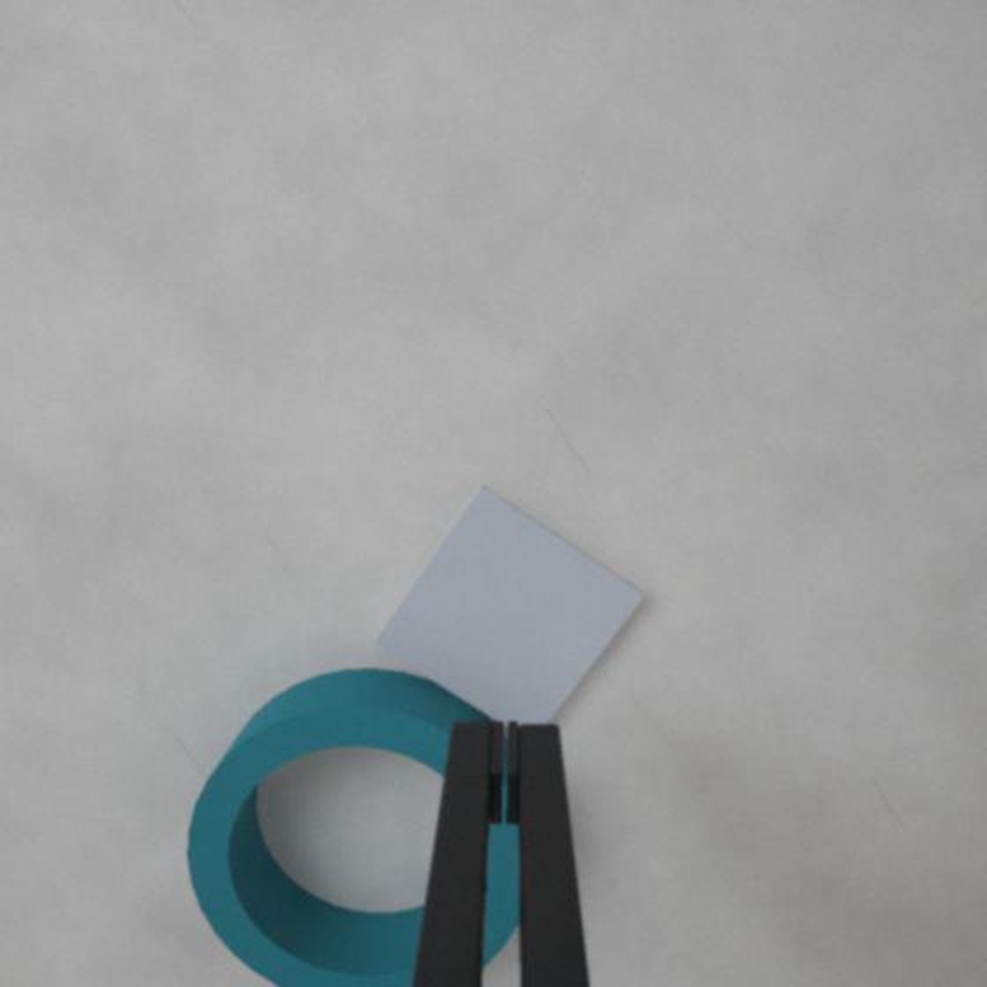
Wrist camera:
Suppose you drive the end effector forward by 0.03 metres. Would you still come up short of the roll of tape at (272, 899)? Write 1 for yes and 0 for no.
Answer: 1
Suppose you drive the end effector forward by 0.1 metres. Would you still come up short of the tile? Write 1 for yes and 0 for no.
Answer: 0
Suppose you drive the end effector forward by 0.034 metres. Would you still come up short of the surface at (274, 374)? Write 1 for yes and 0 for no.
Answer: 1
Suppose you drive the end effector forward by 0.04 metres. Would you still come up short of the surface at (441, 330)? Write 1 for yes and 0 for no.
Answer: 1
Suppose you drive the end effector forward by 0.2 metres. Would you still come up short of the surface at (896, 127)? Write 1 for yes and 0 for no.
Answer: 0
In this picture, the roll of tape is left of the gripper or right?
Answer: Left.
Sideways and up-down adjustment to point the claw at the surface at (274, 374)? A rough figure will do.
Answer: 0.07 metres to the left / 0.07 metres up.
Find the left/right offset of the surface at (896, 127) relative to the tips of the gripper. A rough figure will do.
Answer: 0.10 metres to the right.
